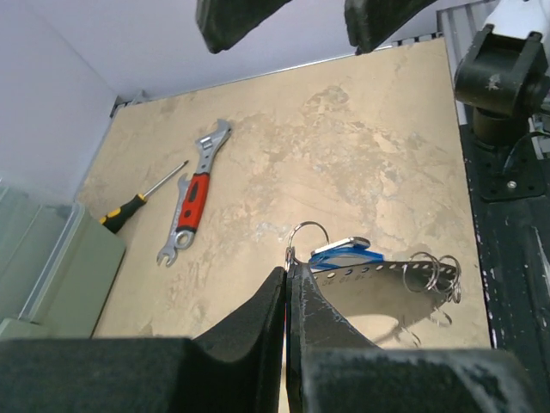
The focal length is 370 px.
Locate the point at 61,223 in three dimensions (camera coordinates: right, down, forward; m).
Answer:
(-0.291, 0.023, 0.536)

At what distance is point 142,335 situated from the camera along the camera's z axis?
53.1 centimetres

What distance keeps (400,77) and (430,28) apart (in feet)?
0.458

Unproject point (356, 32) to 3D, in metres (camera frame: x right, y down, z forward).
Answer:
(0.021, -0.044, 0.093)

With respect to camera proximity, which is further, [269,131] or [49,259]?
[269,131]

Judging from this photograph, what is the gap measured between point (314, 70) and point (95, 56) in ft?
1.603

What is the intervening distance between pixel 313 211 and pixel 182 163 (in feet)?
0.940

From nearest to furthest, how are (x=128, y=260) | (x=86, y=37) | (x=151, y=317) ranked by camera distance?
(x=151, y=317) → (x=128, y=260) → (x=86, y=37)

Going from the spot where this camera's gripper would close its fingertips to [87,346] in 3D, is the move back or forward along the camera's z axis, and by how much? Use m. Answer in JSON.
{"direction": "back", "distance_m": 0.112}

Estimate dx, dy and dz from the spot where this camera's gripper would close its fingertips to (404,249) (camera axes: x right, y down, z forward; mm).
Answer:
(151, 28, 293)

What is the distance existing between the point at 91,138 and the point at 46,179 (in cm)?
14.7

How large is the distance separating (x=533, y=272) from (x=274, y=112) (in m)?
0.472

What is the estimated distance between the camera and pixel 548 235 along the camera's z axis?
375 millimetres

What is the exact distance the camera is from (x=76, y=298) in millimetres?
535

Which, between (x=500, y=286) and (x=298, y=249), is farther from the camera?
(x=298, y=249)

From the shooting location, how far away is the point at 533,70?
0.333 metres

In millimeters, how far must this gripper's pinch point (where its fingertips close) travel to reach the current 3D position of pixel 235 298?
370

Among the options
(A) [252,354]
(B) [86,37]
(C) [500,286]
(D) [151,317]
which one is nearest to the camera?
(A) [252,354]

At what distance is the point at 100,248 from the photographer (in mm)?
576

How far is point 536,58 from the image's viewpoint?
0.327 meters

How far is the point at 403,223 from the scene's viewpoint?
0.459 metres

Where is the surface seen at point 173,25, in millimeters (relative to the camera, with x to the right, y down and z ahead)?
(-195, -350, 738)

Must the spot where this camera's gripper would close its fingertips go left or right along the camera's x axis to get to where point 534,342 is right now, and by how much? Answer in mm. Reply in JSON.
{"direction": "right", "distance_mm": 245}

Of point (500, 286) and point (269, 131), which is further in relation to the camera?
point (269, 131)

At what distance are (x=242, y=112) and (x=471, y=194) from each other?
43.2cm

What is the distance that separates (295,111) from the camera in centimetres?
64.7

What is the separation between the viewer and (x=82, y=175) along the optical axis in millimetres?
819
